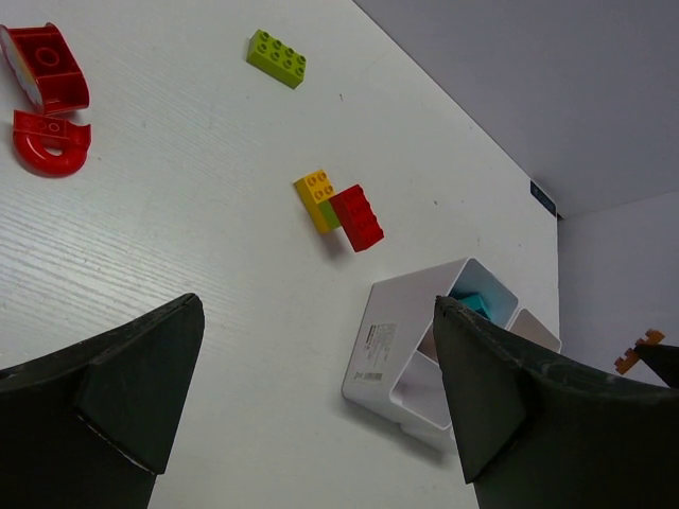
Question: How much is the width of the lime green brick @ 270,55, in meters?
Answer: 0.036

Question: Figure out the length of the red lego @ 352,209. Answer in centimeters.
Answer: 6.2

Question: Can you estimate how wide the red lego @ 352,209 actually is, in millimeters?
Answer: 34

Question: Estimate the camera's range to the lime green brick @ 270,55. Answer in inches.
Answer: 17.6

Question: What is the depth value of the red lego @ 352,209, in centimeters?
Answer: 42.2

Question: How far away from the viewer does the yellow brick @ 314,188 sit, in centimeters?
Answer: 44.8

